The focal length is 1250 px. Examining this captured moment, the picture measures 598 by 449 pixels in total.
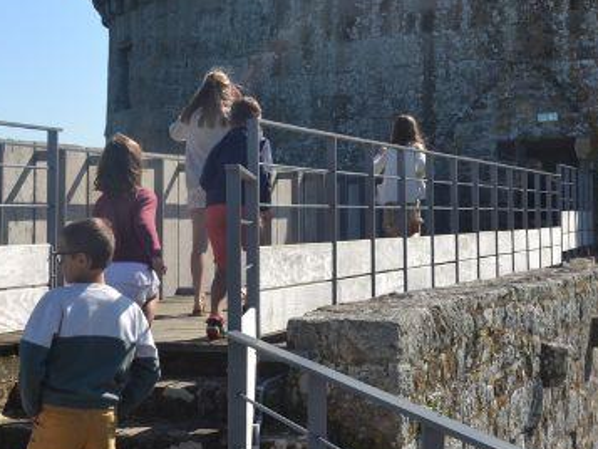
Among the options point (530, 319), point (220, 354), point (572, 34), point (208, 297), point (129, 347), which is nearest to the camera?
point (129, 347)

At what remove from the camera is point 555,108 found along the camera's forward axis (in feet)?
48.6

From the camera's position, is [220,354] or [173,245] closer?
[220,354]

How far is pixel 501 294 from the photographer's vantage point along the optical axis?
7706 millimetres

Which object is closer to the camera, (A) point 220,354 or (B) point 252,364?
(B) point 252,364

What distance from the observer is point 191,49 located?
56.8 ft

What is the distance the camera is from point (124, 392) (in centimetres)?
469

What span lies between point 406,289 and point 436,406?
5.36 ft

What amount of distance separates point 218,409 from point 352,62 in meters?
9.97

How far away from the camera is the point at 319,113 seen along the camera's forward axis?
52.3 ft

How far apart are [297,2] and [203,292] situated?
21.8ft

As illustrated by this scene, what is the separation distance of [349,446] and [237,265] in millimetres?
1033

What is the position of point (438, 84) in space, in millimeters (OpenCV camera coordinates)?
(1698, -1708, 15214)

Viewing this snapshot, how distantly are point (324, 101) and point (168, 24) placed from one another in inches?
124

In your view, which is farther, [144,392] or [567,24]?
[567,24]

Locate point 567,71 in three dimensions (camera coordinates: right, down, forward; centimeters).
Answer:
(316, -181, 1469)

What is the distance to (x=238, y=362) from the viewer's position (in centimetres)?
497

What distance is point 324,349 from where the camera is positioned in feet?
19.4

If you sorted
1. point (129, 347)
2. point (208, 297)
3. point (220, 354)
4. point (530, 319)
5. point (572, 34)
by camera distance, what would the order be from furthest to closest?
point (572, 34)
point (208, 297)
point (530, 319)
point (220, 354)
point (129, 347)

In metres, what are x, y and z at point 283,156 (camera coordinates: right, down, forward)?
(-0.20, -0.89, 16.34)

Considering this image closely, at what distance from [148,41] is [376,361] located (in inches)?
518

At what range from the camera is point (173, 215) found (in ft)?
33.5

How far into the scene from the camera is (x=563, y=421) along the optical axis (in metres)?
9.06
